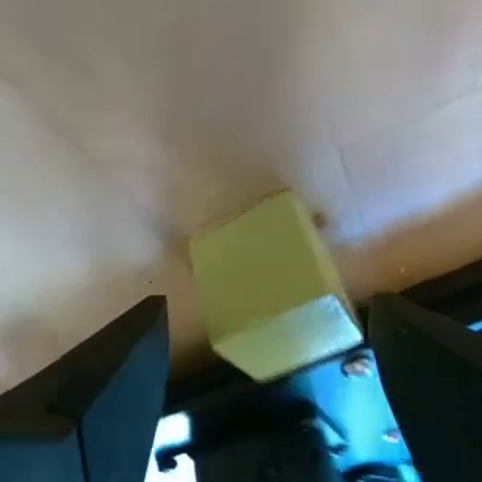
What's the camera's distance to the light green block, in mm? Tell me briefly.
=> Looks like 101 millimeters.
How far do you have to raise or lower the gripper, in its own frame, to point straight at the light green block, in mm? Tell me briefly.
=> A correction of 5 millimeters up.
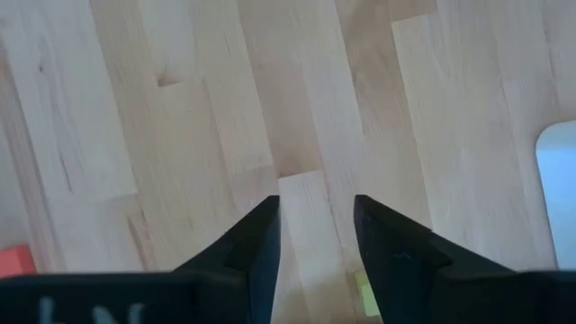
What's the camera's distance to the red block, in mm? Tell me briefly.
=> Looks like 291 millimeters.
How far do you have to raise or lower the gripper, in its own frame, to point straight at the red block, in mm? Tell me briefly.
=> A correction of 141 millimeters down.
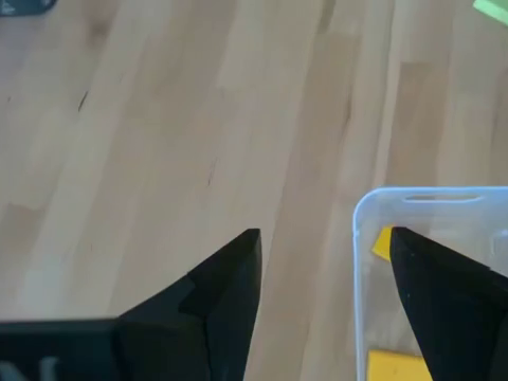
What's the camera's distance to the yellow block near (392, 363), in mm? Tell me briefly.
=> Looks like 275 millimeters.
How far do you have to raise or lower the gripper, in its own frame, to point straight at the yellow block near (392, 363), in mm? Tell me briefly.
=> A correction of 170 millimeters down.
